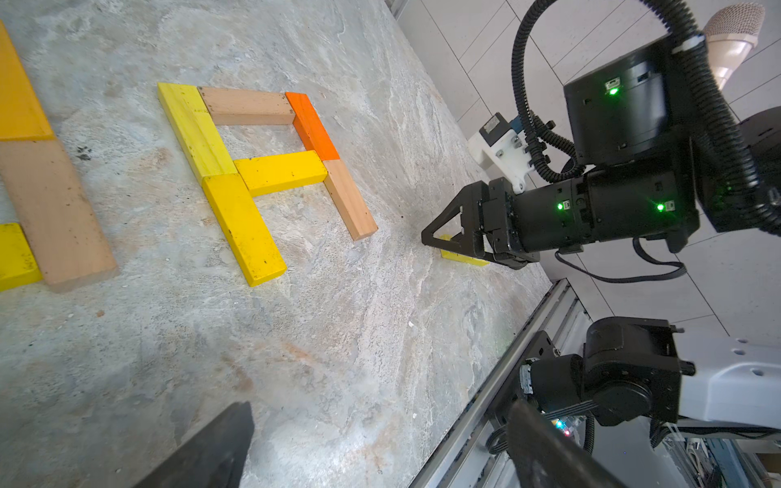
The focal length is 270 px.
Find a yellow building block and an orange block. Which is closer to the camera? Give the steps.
Yellow building block: pixel (199, 138), depth ≈ 23.0 cm
Orange block: pixel (307, 124), depth ≈ 31.0 cm
Depths: 23.0 < 31.0
Closer to the camera: yellow building block
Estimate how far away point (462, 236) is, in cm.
29.8
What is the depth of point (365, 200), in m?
0.332
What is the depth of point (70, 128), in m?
0.193
